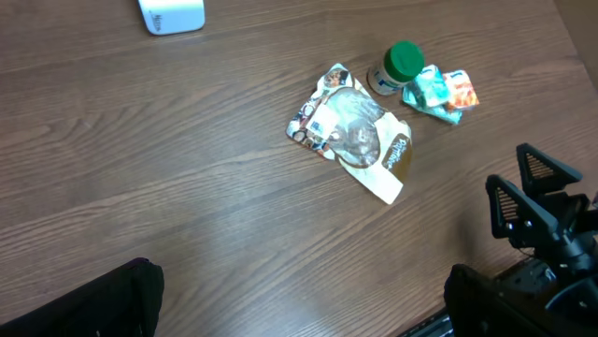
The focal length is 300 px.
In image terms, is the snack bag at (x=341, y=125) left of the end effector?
no
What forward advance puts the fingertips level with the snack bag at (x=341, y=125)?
Around 41.5 centimeters forward.
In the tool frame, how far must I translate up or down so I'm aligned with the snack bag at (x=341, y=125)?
Shift 8.6 centimeters down.
